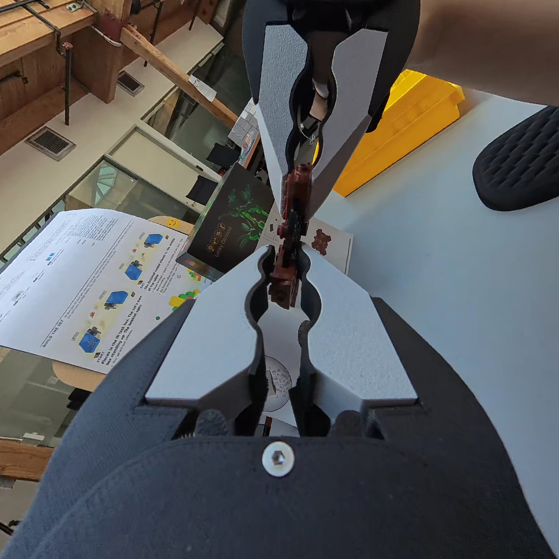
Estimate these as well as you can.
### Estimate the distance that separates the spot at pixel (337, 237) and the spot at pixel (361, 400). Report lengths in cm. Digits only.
48.7

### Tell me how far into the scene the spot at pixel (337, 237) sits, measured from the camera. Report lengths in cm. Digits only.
52.8

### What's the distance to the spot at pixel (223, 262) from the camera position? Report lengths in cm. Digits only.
42.2

